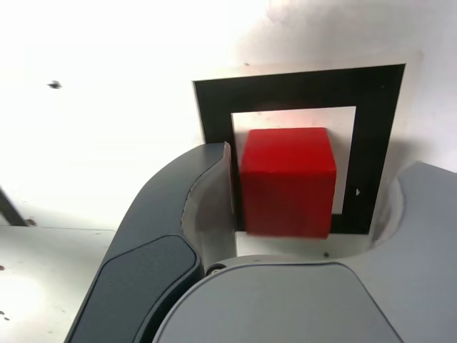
Input: gripper aperture needed for the red solid-coloured cube located at <288, 169>? A rough figure will do.
Output: 38 millimeters
Input: Along the viewing direction, how far away is the red solid-coloured cube located at <288, 169>? A rough figure will do.
Output: 115 millimeters
Input: Guess the length of the red solid-coloured cube located at <288, 169>. A rough figure will do.
Output: 54 millimeters
